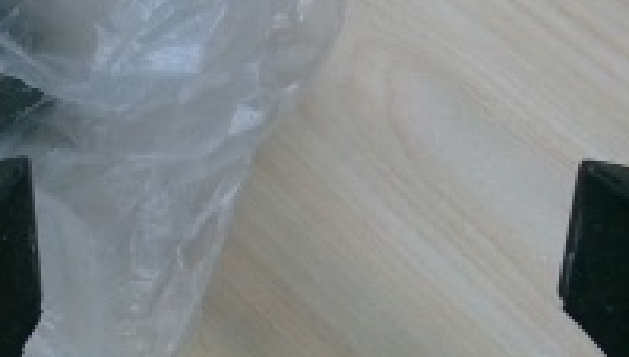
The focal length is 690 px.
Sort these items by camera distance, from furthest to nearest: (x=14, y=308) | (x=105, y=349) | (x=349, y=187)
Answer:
(x=349, y=187) > (x=105, y=349) > (x=14, y=308)

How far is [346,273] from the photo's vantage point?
0.641 ft

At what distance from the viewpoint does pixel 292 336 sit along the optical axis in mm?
190

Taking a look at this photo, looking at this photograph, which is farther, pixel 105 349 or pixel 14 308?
pixel 105 349

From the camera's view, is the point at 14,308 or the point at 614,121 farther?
the point at 614,121

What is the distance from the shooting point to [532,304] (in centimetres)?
19.6

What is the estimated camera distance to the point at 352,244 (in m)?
0.20

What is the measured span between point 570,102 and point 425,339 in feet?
0.27

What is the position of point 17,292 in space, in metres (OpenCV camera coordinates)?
(-0.039, 0.015, 0.087)

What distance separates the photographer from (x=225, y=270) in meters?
0.19

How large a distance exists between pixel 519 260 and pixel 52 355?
13.0 cm

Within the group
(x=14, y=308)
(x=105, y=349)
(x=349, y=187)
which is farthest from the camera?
(x=349, y=187)

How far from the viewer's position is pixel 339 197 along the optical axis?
20.1 cm

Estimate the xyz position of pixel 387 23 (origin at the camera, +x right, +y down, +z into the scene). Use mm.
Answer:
(22, -49, 217)

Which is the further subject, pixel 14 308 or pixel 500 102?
pixel 500 102

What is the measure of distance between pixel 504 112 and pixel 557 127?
0.02 meters

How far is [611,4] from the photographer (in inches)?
8.74

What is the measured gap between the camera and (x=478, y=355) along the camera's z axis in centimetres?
19.1

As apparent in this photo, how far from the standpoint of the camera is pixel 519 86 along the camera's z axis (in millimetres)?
213

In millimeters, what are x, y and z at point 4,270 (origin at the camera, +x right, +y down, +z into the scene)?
(-39, 12, 83)

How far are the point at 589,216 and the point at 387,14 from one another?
13.3 centimetres

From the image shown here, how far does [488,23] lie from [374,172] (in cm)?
6.1

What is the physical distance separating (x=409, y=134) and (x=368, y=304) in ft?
0.17
